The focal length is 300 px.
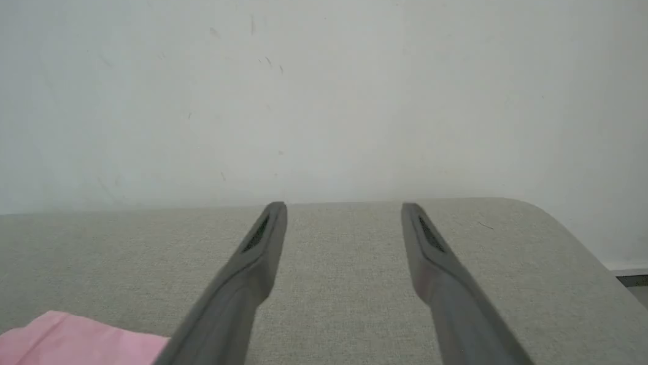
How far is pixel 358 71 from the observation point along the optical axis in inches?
19.32

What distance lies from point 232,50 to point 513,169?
552 millimetres

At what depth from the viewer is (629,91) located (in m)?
0.46

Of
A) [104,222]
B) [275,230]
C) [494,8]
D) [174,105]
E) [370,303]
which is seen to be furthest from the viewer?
[174,105]

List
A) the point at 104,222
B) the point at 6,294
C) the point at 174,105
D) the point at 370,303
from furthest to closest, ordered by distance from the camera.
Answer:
1. the point at 174,105
2. the point at 104,222
3. the point at 6,294
4. the point at 370,303

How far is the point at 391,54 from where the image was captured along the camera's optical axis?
472 mm

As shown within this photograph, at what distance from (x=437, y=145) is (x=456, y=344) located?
52.6cm

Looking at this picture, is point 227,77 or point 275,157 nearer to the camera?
point 227,77

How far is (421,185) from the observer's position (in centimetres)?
59.4

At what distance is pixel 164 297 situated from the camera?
0.33 meters

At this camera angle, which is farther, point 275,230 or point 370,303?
point 370,303

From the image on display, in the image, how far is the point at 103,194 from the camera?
2.209 feet

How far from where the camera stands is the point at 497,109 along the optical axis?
1.643 feet

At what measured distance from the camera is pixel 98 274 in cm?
37.0

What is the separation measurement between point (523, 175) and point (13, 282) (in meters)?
0.80

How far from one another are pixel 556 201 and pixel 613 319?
38.2 centimetres

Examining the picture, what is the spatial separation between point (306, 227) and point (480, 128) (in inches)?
14.06

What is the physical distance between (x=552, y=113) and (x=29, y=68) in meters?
0.93

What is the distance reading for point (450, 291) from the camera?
0.07m

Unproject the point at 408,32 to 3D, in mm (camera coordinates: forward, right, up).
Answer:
(454, 131, 232)

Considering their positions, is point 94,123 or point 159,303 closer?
point 159,303

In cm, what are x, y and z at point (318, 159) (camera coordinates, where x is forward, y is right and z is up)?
(58.4, -1.0, 4.4)

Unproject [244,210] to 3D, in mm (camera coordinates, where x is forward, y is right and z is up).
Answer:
(503, -128, -45)
